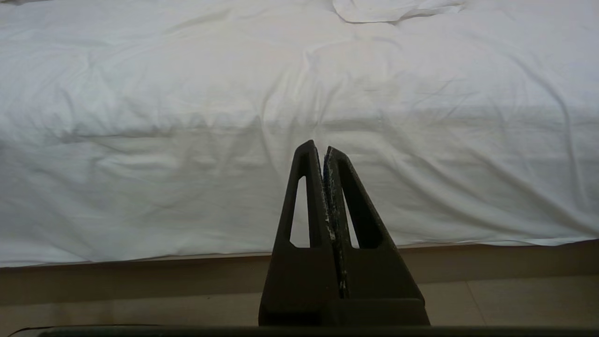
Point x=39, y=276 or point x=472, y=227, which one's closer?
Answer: point x=472, y=227
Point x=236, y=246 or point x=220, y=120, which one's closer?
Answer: point x=220, y=120
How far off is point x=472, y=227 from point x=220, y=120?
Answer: 40.0 cm
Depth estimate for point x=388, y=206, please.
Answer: 42.5 cm
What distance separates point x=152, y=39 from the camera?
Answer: 44.8 cm
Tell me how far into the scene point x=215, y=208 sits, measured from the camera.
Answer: 42.1 cm
